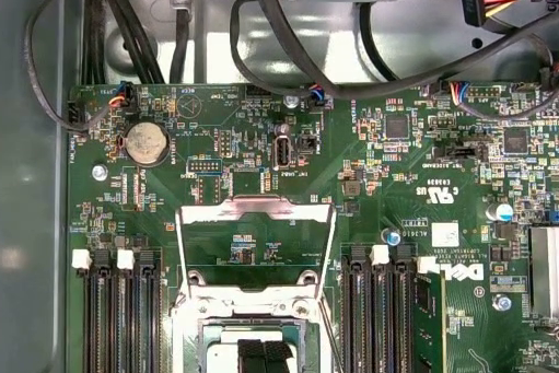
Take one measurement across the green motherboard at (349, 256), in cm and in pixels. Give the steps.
Actual span: about 21.8 cm
Edges: (73, 255), (533, 257)
Span in pixels = sqrt((533 - 73)^2 + (257 - 255)^2) = 460 px
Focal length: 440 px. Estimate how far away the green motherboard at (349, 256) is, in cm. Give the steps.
Depth = focal length * actual span / span in pixels = 440 * 21.8 / 460 = 20.9 cm
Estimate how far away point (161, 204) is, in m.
0.212
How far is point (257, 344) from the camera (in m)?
0.144
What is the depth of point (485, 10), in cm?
18.1
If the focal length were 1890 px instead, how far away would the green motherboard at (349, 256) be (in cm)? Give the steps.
Depth = focal length * actual span / span in pixels = 1890 * 21.8 / 460 = 89.6 cm
